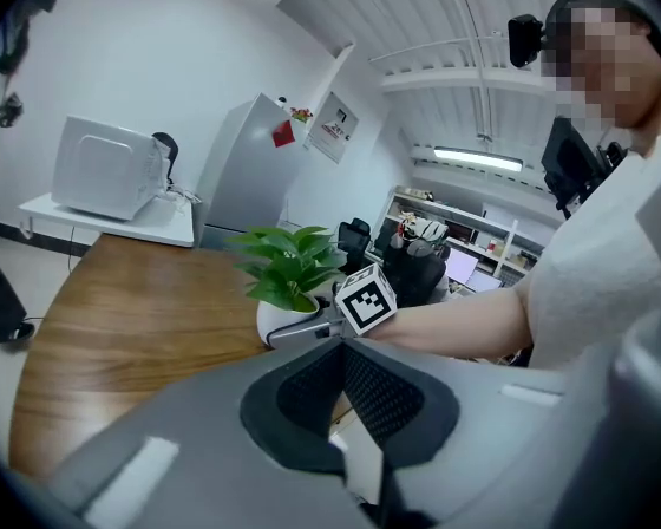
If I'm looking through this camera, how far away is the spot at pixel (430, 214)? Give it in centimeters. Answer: 291.0 cm.
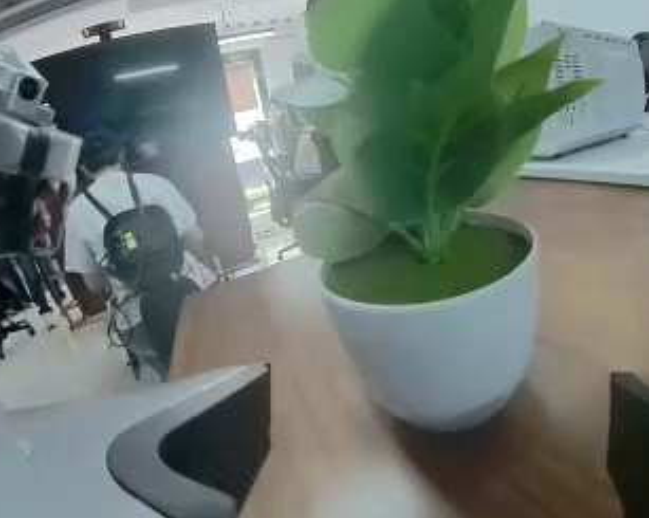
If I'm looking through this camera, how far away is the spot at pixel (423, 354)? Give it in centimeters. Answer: 10.3 cm.
